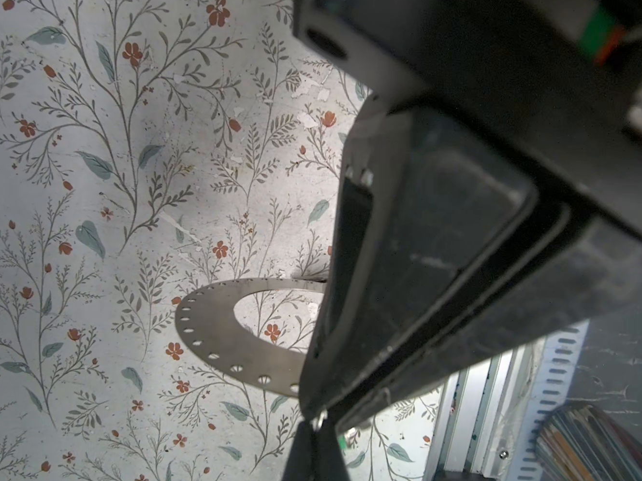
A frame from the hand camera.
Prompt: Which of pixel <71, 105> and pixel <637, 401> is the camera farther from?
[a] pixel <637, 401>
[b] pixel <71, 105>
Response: [a]

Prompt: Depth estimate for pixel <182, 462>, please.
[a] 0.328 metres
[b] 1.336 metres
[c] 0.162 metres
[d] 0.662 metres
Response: [a]

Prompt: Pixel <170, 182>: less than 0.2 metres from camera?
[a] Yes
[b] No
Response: [b]

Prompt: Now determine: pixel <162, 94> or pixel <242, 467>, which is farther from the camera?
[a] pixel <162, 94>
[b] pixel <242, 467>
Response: [b]

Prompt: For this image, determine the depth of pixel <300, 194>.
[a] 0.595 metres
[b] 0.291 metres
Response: [b]

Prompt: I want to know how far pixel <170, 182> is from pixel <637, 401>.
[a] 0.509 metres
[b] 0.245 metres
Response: [a]

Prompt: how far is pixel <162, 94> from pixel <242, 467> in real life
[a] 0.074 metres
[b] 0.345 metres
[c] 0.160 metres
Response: [b]

